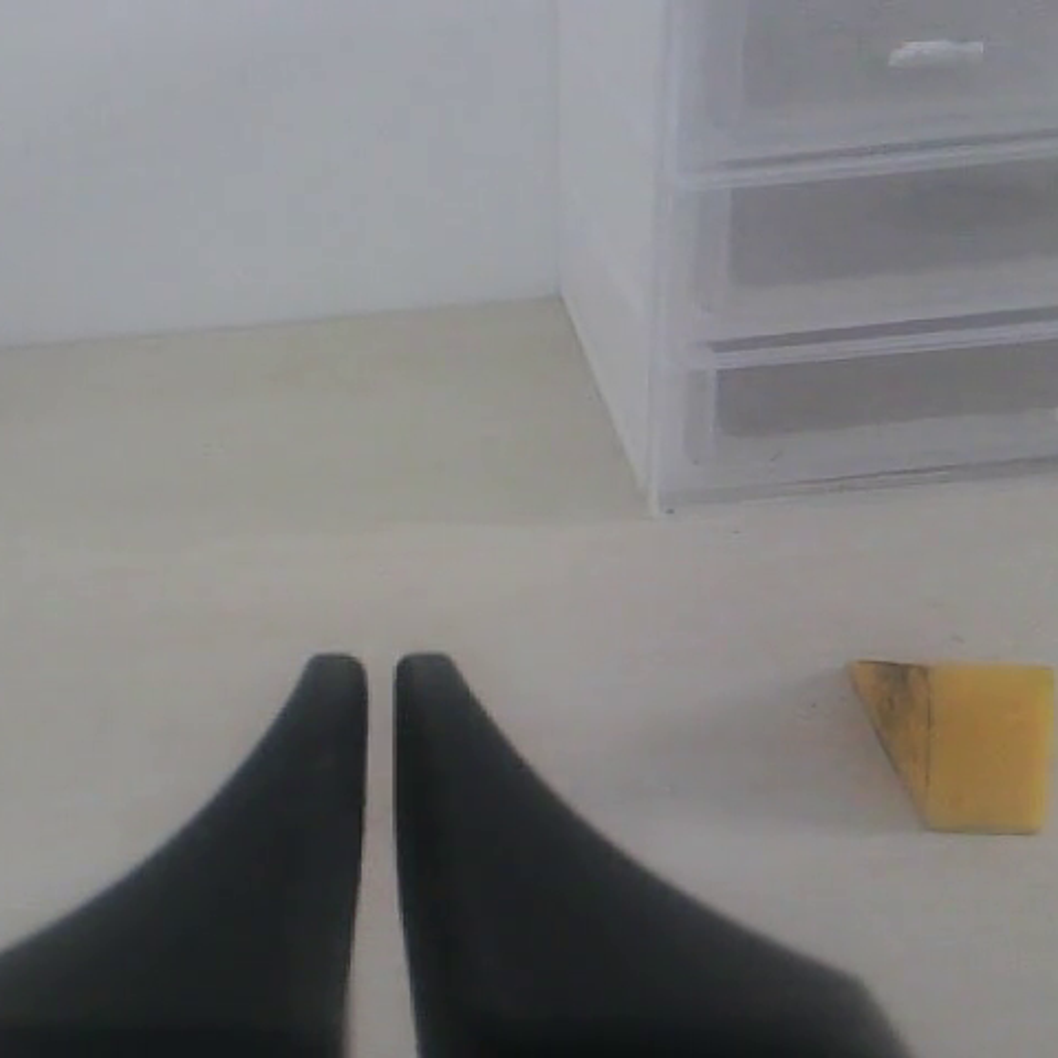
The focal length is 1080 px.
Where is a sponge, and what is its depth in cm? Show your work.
Location: (966, 743)
Endpoints: (880, 745), (1052, 750)
Apparent size = √((1052 - 880)² + (750 - 745)²) = 172 px
Physical size ≈ 4.9 cm
Depth = focal length · physical size / apparent size = 1080 · 4.9 / 172 = 30.8 cm
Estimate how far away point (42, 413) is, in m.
0.62
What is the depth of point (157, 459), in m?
0.56
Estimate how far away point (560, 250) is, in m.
0.65
